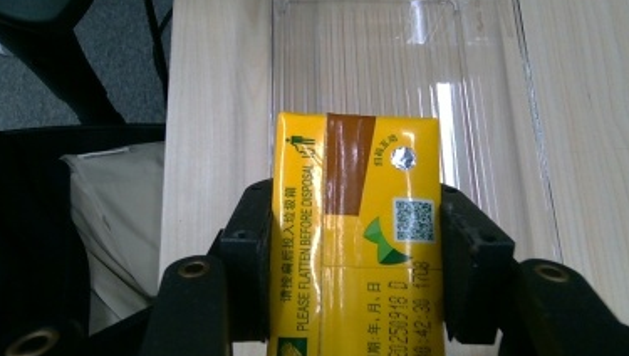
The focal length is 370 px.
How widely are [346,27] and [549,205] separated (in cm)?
21.4

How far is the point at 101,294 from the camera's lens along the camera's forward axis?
1.102 feet

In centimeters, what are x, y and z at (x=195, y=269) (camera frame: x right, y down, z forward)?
(-2.1, 1.6, 6.5)

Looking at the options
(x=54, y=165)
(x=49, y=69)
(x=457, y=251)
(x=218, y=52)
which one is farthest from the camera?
(x=49, y=69)

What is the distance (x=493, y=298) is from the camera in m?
0.067

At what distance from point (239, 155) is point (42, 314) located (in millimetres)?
205

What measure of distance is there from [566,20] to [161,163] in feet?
1.302

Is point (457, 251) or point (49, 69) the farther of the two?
point (49, 69)

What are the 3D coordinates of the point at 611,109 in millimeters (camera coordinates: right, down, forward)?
(242, -55, 296)

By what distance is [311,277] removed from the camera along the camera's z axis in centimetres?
7.0

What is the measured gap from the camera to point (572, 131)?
0.290 metres

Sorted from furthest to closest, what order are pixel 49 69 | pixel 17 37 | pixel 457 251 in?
pixel 49 69 > pixel 17 37 > pixel 457 251

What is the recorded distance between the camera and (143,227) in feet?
1.134

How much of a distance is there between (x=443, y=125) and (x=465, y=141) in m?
0.021

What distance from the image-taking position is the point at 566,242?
26.9 centimetres

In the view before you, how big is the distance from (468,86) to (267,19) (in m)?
0.177

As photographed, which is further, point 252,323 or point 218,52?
point 218,52

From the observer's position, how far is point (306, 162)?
0.075 metres

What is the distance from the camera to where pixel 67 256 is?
1.053 feet

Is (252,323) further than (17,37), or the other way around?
(17,37)

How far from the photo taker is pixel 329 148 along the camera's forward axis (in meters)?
0.074

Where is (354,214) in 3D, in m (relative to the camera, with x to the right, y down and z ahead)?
(0.008, 0.007, 0.071)

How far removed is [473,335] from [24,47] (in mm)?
454
